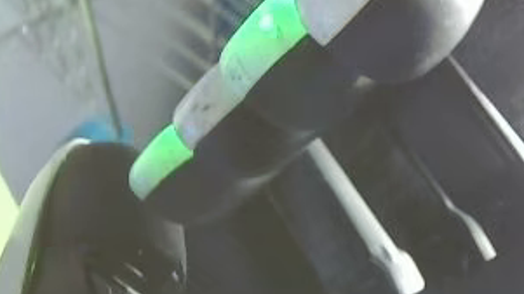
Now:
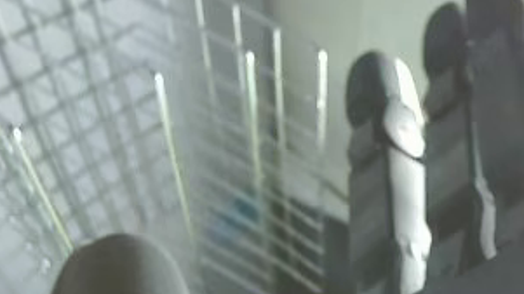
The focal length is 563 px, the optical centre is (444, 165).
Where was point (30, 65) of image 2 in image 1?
out of view
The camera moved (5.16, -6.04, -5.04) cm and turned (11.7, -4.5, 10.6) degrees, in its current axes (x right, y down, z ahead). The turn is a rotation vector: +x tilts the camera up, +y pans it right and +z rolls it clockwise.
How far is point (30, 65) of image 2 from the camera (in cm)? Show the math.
Same point in image 1: out of view, so can't triangulate
Estimated depth ≈ 31.2 cm
